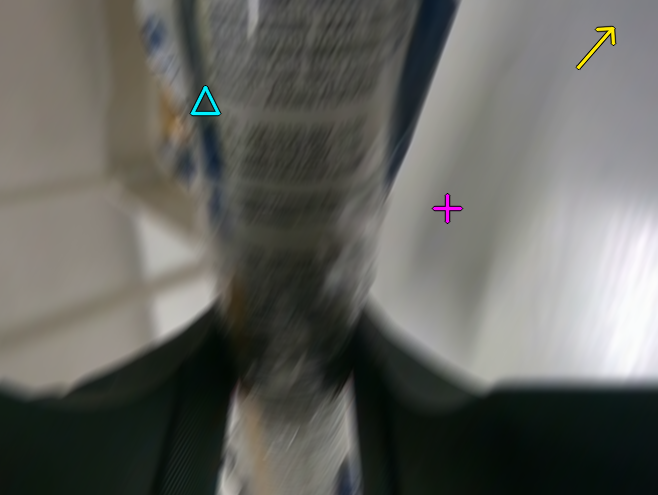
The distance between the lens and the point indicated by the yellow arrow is 20 cm.
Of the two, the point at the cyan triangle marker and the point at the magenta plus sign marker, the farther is the point at the magenta plus sign marker.
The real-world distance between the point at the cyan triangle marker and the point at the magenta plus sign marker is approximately 23 cm.
